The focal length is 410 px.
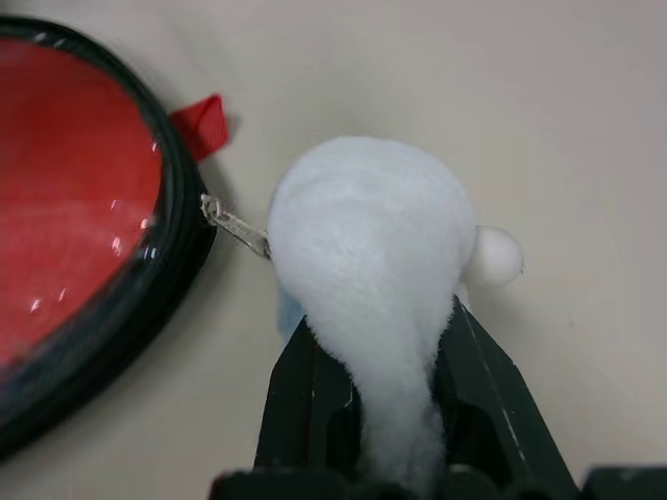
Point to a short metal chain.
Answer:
(236, 223)

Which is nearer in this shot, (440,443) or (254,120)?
(440,443)

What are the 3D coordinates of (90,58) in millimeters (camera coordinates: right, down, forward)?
(-94, -75, 160)

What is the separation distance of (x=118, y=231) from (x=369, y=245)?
4.40 inches

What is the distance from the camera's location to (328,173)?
80mm

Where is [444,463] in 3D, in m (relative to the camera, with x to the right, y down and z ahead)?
(0.018, 0.033, 0.063)

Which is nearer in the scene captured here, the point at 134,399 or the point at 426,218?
the point at 426,218

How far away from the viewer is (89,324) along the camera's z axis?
5.10 inches

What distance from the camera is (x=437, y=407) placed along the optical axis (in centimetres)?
6.5

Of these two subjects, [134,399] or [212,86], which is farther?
[212,86]

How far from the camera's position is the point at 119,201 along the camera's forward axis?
0.483 feet

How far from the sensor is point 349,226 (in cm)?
6.8

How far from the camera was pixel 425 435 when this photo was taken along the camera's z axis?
0.063 m

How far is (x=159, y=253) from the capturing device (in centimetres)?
13.8

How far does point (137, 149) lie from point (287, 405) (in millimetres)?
127

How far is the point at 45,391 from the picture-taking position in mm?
123

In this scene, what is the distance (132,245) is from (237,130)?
7.0cm

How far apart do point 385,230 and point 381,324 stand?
1.6 cm
